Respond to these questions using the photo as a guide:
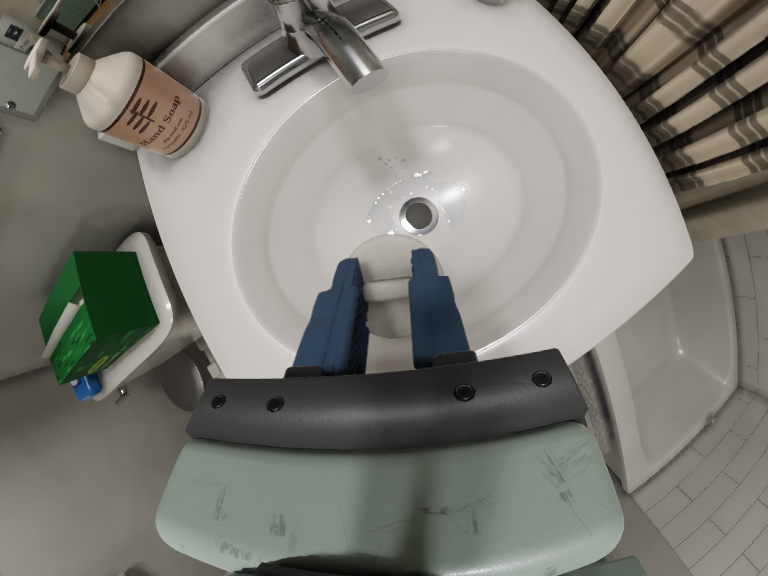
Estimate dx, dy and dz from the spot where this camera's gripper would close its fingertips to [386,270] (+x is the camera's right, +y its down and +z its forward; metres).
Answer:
(-0.001, -0.004, 0.012)

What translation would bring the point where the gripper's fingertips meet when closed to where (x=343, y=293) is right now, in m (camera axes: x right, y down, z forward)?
(-0.019, 0.008, -0.033)

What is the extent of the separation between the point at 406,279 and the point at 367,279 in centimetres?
3.1

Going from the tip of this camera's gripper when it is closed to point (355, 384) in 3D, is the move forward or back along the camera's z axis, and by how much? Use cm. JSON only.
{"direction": "back", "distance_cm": 8.8}

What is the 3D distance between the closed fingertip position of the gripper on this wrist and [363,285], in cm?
1.5

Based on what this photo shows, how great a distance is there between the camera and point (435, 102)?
0.257 m

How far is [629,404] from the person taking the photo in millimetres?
650

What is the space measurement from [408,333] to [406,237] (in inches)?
2.12

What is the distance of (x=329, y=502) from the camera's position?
1.64 inches

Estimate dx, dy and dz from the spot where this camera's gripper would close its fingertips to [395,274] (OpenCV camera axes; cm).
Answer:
(0.4, -0.2, 1.1)

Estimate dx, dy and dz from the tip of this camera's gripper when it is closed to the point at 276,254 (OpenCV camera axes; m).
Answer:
(-0.106, -0.027, 0.119)

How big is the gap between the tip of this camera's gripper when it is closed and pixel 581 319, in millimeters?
165

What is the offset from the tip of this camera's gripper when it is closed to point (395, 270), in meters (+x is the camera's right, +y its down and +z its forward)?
(0.004, -0.004, 0.011)

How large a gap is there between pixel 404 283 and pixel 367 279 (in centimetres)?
3.1

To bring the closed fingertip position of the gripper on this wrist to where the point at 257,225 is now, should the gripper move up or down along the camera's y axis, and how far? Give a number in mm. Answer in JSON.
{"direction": "up", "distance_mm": 51}

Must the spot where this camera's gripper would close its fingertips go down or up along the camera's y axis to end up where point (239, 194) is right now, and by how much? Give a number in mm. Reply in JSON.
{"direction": "up", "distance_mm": 73}

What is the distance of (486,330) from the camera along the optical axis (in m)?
0.230

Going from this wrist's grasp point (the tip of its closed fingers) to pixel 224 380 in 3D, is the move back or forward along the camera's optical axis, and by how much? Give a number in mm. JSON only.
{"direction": "back", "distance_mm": 81}

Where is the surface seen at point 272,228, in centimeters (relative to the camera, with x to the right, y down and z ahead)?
(-10.7, -5.7, 26.8)

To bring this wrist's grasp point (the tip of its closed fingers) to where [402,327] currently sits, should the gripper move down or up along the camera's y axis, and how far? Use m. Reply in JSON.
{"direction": "down", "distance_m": 0.028}
